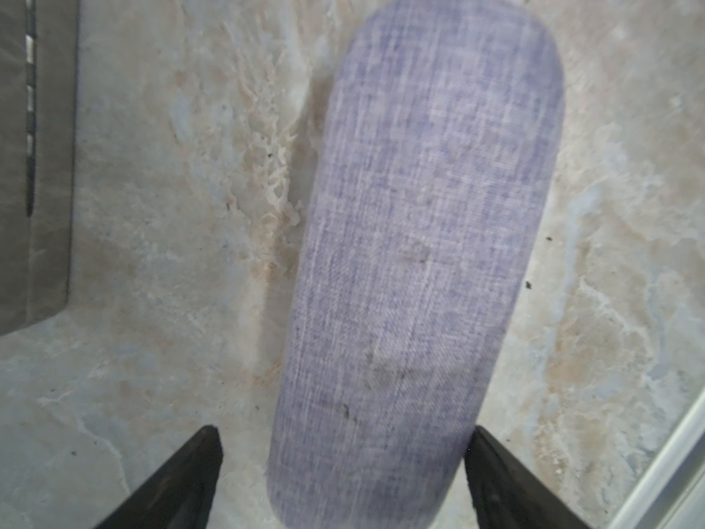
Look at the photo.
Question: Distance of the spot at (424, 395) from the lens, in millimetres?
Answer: Somewhere near 78 mm.

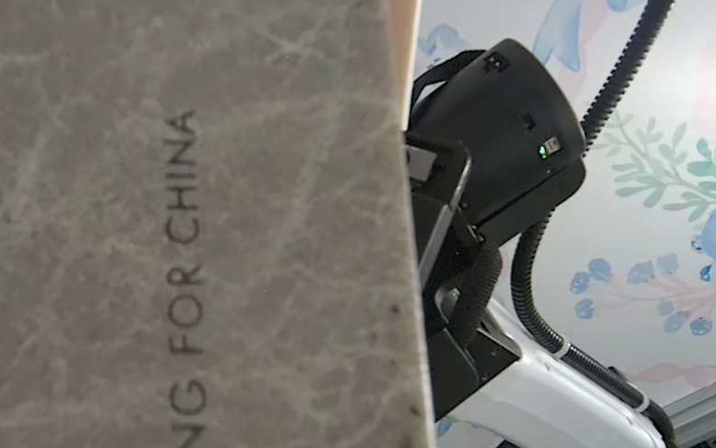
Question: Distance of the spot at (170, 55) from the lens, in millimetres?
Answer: Somewhere near 90 mm.

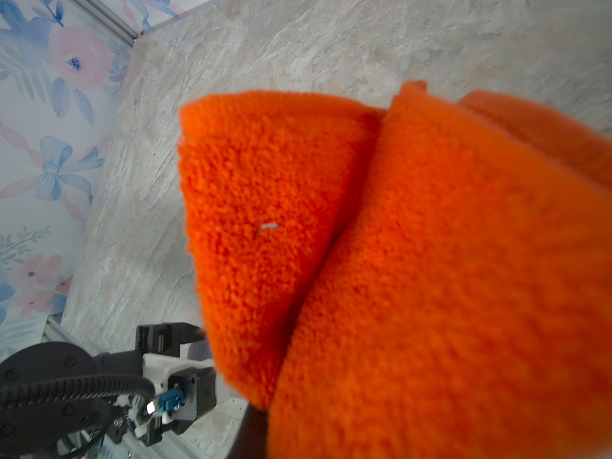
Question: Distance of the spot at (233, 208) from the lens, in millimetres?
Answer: Somewhere near 61 mm.

